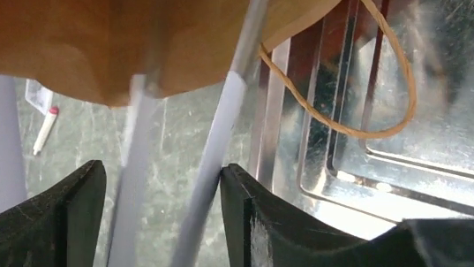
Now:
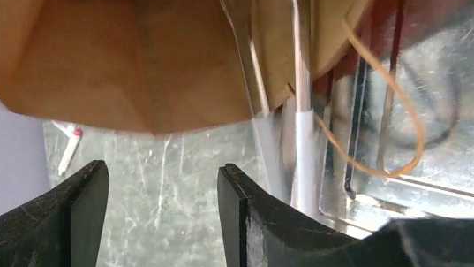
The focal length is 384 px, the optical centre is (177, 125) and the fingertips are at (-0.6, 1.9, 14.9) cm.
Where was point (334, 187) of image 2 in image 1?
[315, 165]
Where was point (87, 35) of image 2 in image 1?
out of view
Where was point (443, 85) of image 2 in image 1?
[426, 63]
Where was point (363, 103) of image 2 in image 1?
[347, 82]
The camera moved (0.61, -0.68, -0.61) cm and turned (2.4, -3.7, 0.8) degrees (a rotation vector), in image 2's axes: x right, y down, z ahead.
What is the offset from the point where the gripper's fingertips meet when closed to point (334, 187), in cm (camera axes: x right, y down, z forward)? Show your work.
Same point in image 1: (315, 165)
Lens distortion: small
Without the rotation = (315, 165) rotated by (-2.4, 3.7, -0.8) degrees = (345, 180)
Shift in x = 345 - 334 = 11 px
Pixels from centre = 345 - 177 = 168 px
Depth = (focal length × move right - pixels from centre × move ahead) / shift = (384 × 0.61 - 168 × (-0.61)) / 11 = (234.24 - (-102.48)) / 11 = 336.72 / 11 = 30.6 cm
Right of the camera = (x - centre x) × depth / focal length = (334 - 177) × 30.6 / 384 = 12.5 cm
Down from the camera = (y - centre y) × depth / focal length = (187 - 125) × 30.6 / 384 = 4.9 cm
From the fingertips = (right, down, depth) - fingertips = (12.5, 4.9, 30.6) - (-0.6, 1.9, 14.9) = (13.1, 3.0, 15.7) cm
If I closed now, would that point be between the fingertips? no
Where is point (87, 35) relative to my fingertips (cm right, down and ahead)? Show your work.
Same point in image 1: out of view, so can't triangulate
Estimated depth ≈ 34.9 cm
Right of the camera = (x - centre x) × depth / focal length = (87 - 177) × 34.9 / 384 = -8.2 cm
Down from the camera = (y - centre y) × depth / focal length = (35 - 125) × 34.9 / 384 = -8.2 cm
From the fingertips = (right, down, depth) - fingertips = (-8.2, -8.2, 34.9) - (-0.6, 1.9, 14.9) = (-7.6, -10.1, 20.0) cm
If I closed now, would that point be between the fingertips? no
